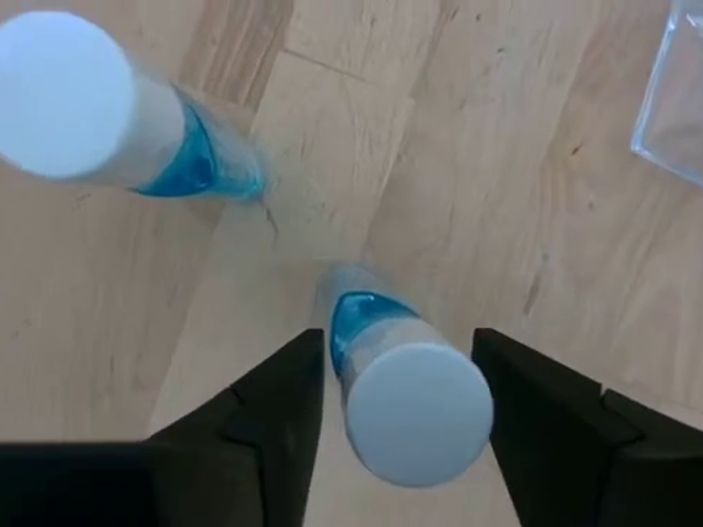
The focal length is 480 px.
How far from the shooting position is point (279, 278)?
0.158 metres

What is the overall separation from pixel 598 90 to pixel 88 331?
0.622 feet

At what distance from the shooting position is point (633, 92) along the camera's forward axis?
0.158 meters

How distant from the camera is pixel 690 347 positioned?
0.167 metres

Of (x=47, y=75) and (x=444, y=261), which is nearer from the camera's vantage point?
(x=47, y=75)

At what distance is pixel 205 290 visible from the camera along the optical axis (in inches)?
6.20

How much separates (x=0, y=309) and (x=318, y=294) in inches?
4.16

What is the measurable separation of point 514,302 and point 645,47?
9.6 cm

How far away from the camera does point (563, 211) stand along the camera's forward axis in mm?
161

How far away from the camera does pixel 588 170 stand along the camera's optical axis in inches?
6.29

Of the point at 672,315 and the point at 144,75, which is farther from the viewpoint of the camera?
the point at 672,315

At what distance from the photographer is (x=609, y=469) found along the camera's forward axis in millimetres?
58

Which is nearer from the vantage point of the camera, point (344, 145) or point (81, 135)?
point (81, 135)

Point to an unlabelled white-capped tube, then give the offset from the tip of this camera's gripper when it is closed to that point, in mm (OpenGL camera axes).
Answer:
(412, 403), offset (-2, 0, 44)

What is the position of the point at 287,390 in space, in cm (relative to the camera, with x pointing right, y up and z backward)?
(-1.0, -2.0, -7.3)

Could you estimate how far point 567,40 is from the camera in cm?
15.6

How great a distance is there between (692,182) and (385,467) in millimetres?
159

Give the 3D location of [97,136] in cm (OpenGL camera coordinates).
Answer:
(-3.5, 1.7, -6.4)
